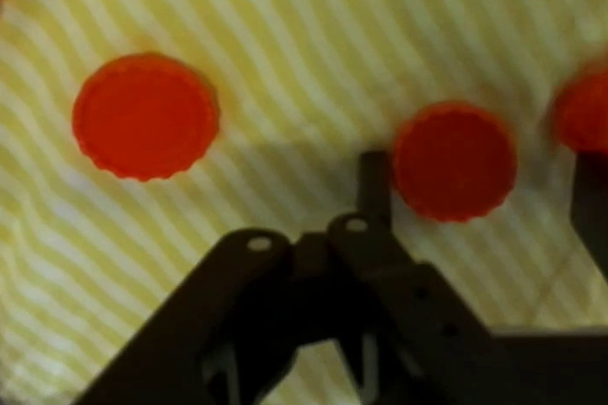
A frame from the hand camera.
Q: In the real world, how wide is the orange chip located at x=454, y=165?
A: 3.2 cm
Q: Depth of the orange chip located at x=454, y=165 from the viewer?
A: 15.9 cm
